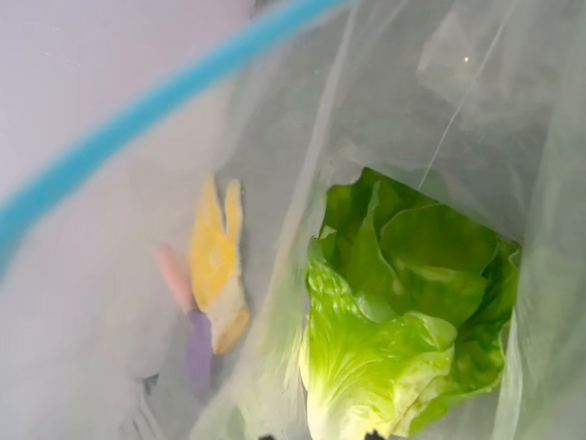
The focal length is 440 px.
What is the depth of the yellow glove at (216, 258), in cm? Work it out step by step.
True size ~ 20.5 cm
Edges: (211, 177), (223, 352)
Size in the image = sqrt((223 - 211)**2 + (352 - 177)**2) = 175 px
Depth = focal length * true size / size in the image = 440 * 20.5 / 175 = 51.5 cm
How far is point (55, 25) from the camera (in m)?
0.493
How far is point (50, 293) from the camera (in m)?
0.547
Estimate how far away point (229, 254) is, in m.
0.512
